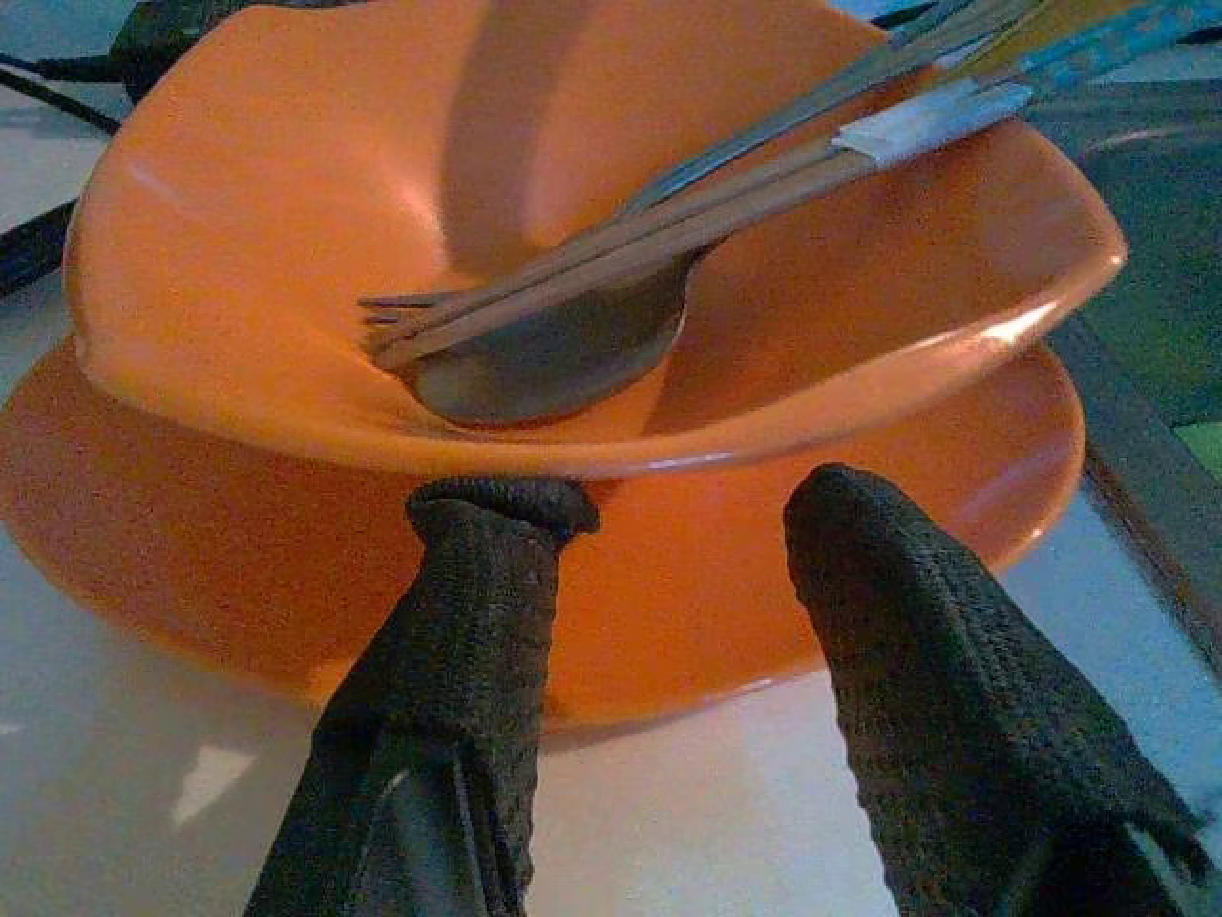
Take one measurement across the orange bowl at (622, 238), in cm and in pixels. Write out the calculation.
Physical size ≈ 16.2 cm
Edge pixels: (71, 238), (1119, 238)
Size in pixels = 1119 - 71 = 1048 px
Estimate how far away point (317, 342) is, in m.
0.157
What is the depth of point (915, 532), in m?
0.079
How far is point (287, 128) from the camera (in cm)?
18.0
